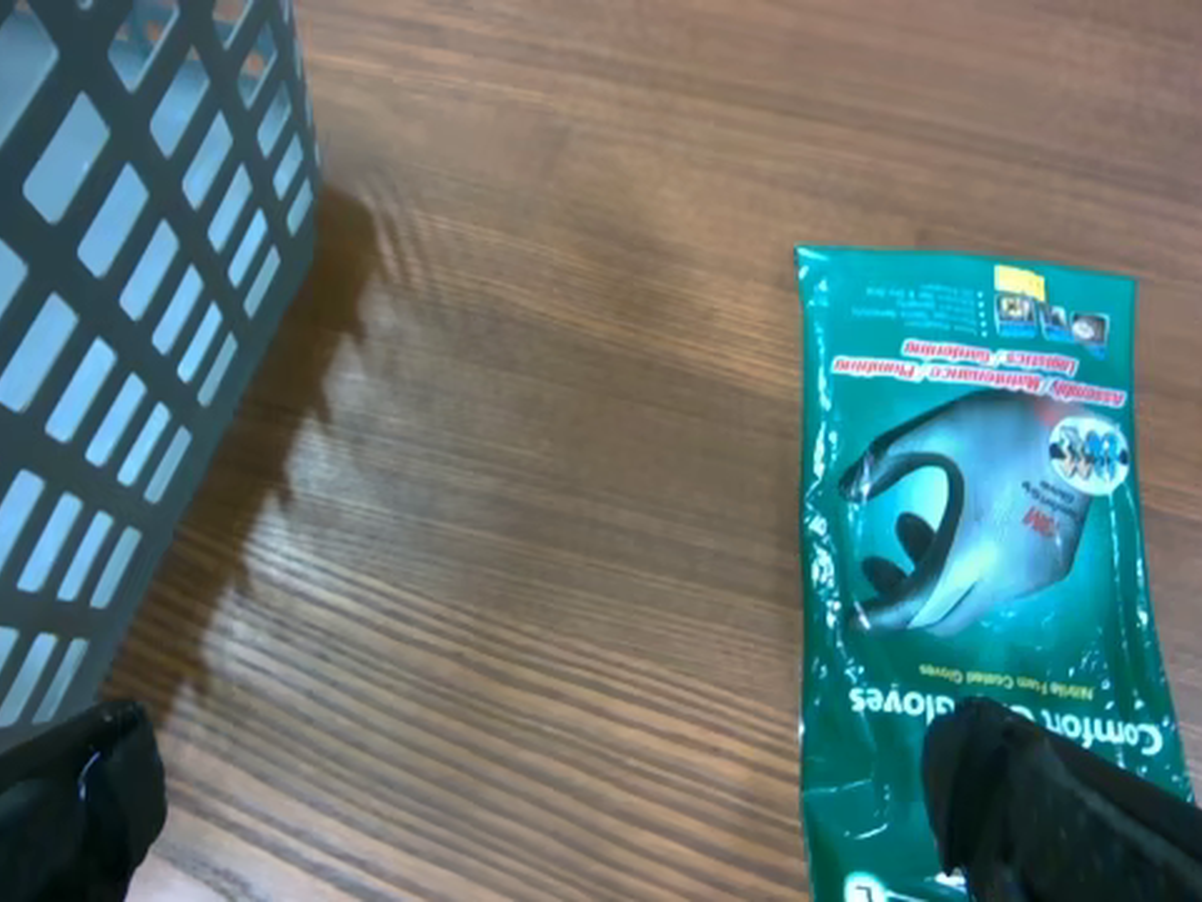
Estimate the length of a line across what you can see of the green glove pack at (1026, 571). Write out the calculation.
Actual size ≈ 12.6 cm
Opposite edges: (807, 574), (1145, 570)
Size in the image = √((1145 - 807)² + (574 - 570)²) = 338 px
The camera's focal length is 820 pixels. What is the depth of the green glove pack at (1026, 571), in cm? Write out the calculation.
Depth = focal length · actual size / size in the image = 820 · 12.6 / 338 = 30.6 cm
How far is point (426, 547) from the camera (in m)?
0.314
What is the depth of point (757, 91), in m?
0.388
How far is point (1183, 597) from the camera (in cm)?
31.0
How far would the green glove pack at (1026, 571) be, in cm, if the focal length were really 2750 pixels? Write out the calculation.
Depth = focal length · actual size / size in the image = 2750 · 12.6 / 338 = 102.5 cm
